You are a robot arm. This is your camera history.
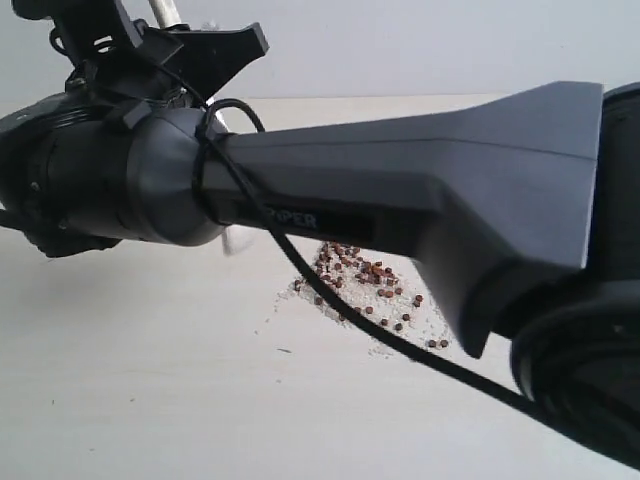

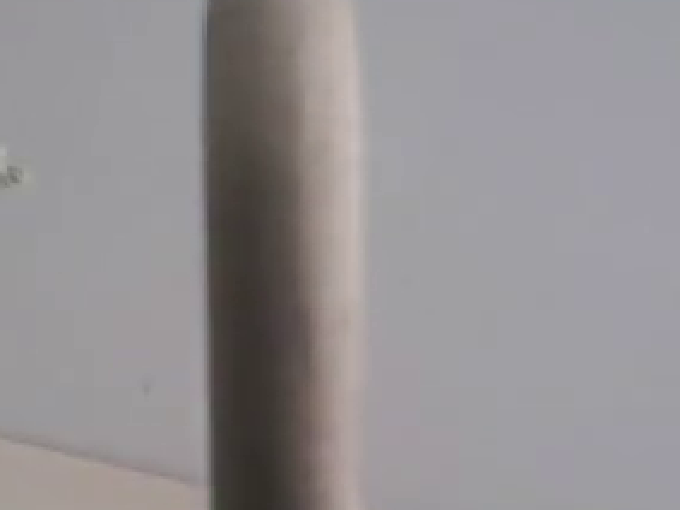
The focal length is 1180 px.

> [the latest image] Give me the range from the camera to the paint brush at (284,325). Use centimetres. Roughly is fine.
~7 cm
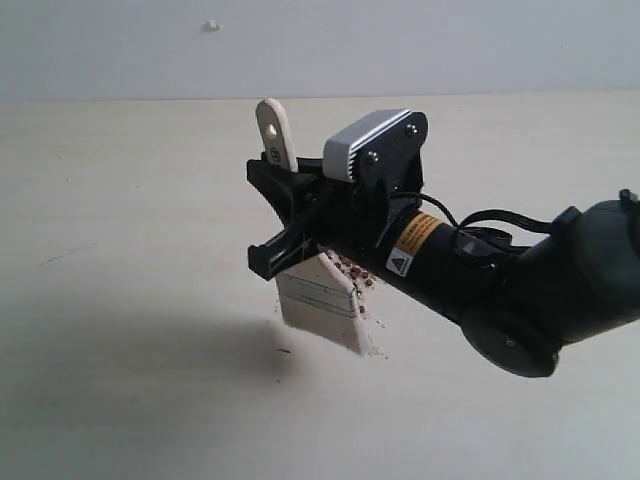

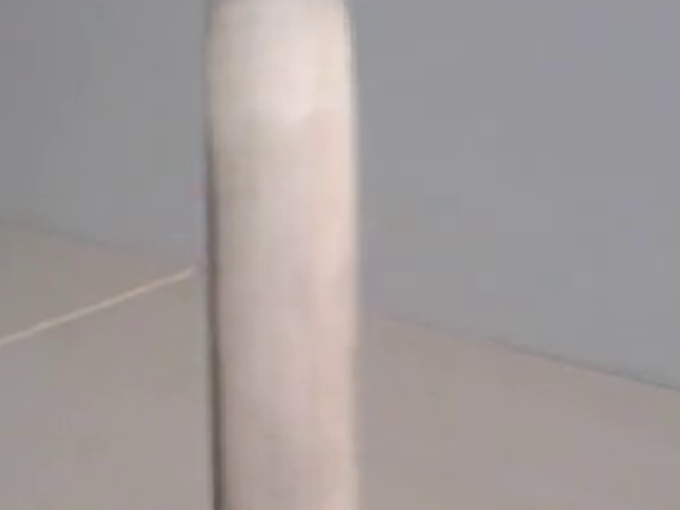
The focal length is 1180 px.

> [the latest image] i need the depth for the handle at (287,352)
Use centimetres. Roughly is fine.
~8 cm
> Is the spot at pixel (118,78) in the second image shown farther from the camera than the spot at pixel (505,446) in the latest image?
No
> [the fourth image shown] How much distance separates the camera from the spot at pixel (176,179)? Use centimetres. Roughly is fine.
~88 cm
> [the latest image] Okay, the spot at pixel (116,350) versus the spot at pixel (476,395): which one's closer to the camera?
The spot at pixel (476,395)
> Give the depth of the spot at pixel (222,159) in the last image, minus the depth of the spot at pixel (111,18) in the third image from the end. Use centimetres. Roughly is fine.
-34 cm
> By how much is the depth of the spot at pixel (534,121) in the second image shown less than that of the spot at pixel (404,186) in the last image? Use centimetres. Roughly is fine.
25 cm
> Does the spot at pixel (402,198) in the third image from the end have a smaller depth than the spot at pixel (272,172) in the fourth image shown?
No
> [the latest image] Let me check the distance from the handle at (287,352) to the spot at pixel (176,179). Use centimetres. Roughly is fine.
~81 cm
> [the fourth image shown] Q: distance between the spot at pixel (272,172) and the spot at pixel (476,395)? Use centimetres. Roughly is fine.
~55 cm
